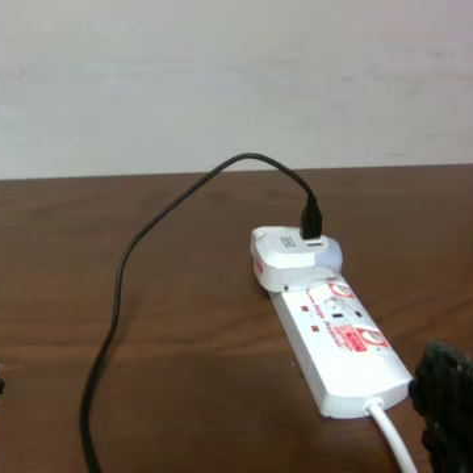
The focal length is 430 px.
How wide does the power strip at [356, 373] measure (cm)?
approx. 6.4 cm
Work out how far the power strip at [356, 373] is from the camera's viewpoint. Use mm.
approx. 278 mm
